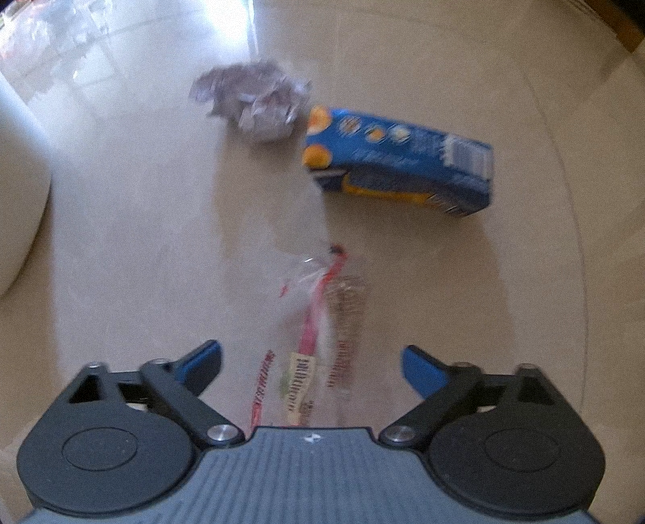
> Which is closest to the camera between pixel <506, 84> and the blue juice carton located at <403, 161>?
blue juice carton located at <403, 161>
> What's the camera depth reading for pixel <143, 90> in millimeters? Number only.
209
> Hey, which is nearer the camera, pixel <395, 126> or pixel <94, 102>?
pixel <395, 126>
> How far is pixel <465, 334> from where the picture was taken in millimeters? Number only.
192
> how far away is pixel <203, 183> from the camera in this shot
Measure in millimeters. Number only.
196
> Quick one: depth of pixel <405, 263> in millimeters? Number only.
197
